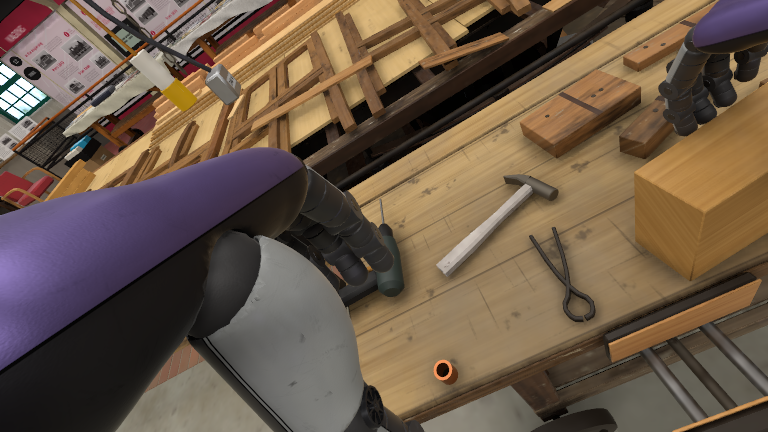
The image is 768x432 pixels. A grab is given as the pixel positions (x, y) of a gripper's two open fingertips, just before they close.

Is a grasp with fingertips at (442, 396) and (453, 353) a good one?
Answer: Yes

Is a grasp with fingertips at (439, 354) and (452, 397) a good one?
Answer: Yes

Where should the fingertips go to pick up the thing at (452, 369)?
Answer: [[439, 387], [456, 361]]

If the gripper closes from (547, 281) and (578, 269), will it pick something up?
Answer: Yes

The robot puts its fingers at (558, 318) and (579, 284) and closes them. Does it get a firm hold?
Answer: Yes

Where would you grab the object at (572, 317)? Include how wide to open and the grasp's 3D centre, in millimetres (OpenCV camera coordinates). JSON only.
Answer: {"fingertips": [[547, 277], [575, 269]], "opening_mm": 48, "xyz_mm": [317, 103, 637]}

